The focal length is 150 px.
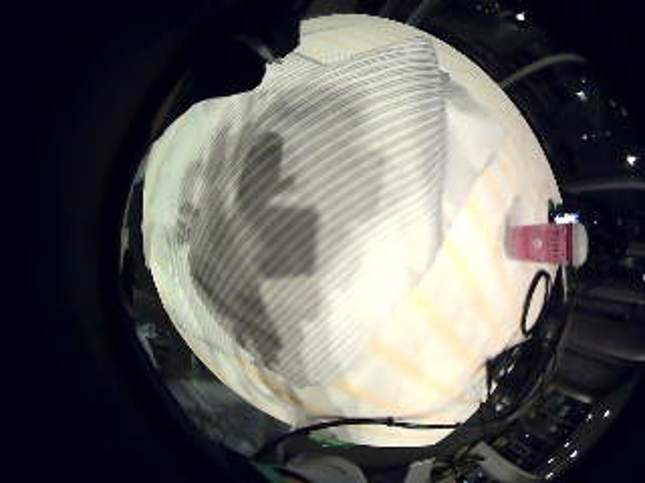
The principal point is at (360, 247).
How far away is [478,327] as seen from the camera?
16.0 centimetres

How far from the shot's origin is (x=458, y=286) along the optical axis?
151 mm

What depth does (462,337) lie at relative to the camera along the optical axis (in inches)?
6.14

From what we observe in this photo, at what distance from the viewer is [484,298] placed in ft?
0.527

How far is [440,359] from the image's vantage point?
0.498 ft

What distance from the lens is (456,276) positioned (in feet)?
0.493

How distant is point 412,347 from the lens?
0.473 feet

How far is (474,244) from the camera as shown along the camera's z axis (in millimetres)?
154

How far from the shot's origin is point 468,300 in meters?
0.155
